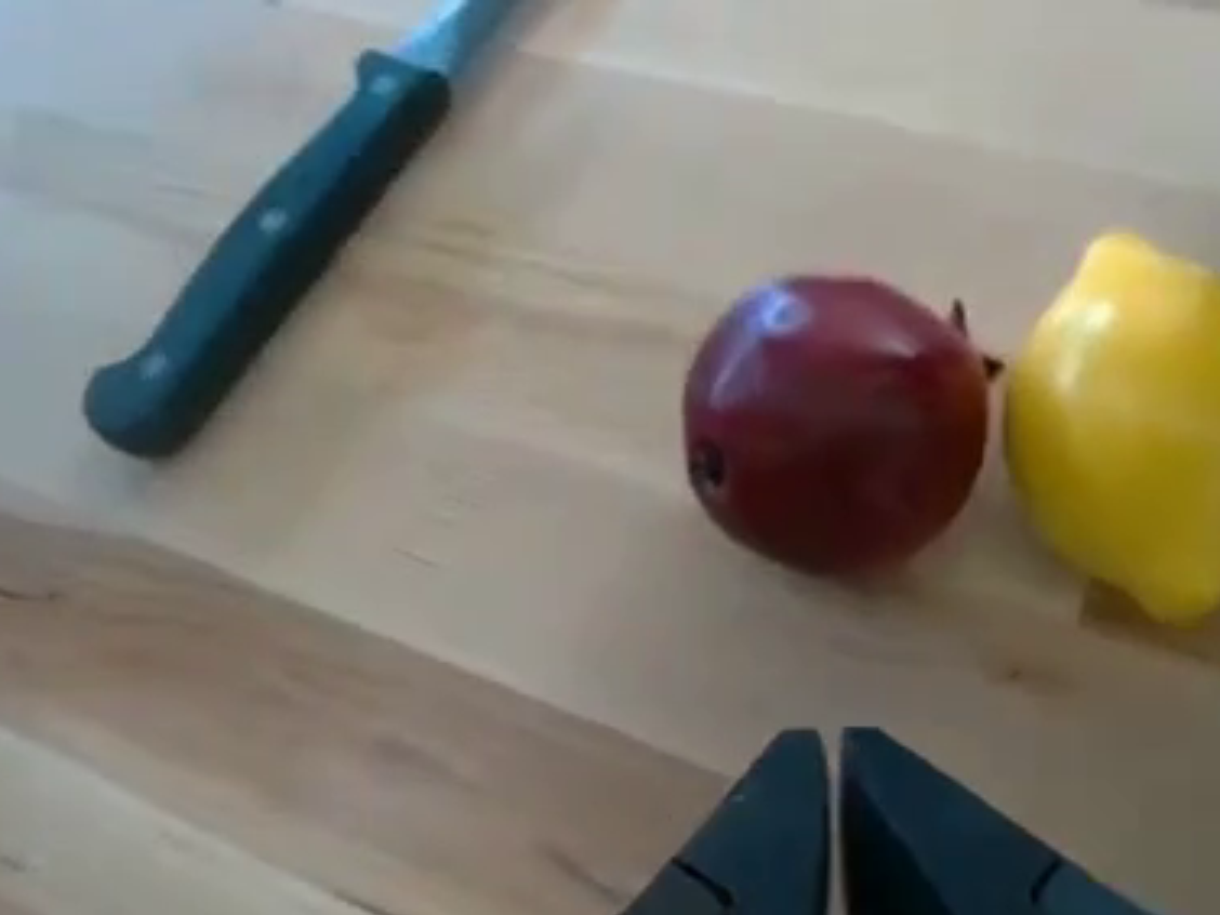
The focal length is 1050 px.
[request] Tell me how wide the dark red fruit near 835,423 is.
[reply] About 4.7 cm
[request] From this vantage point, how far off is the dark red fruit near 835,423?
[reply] About 15.1 cm
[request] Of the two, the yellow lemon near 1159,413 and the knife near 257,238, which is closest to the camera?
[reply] The yellow lemon
